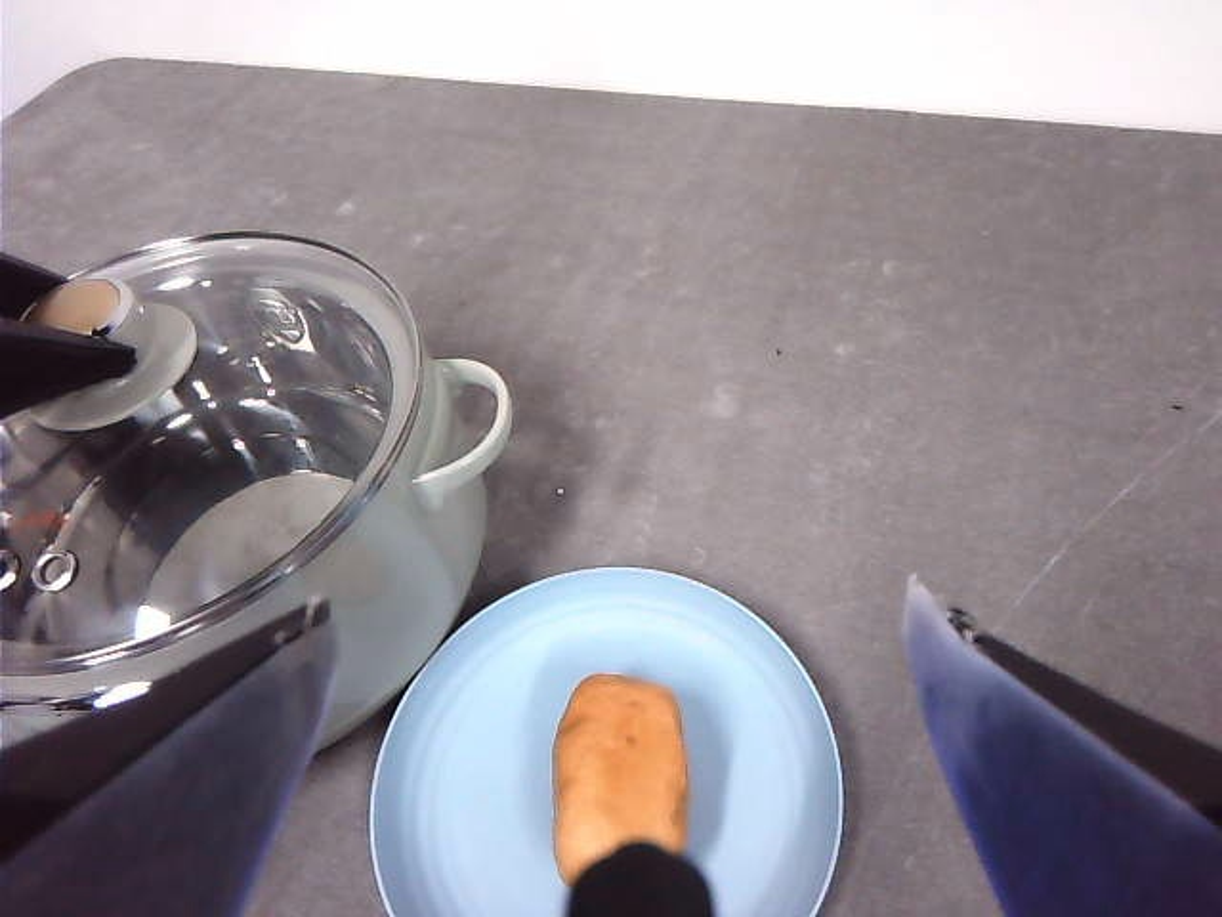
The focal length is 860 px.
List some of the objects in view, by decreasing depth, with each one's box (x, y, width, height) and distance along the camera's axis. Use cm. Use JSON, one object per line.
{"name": "light blue plate", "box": [370, 569, 474, 348], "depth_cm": 38.6}
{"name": "brown bread roll", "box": [554, 674, 133, 211], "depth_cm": 33.7}

